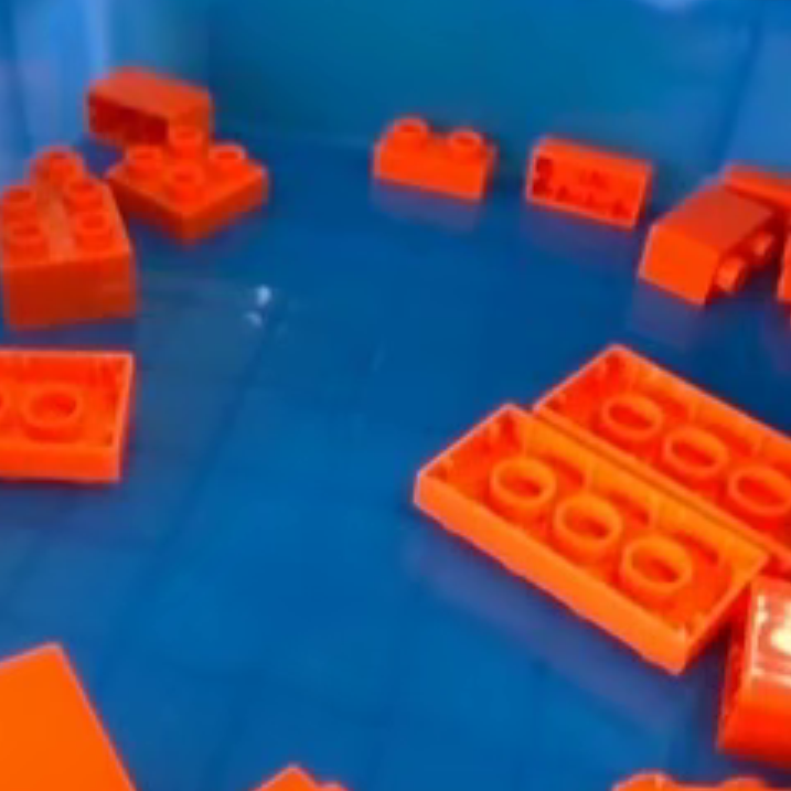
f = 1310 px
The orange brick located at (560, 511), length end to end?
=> about 5.9 cm
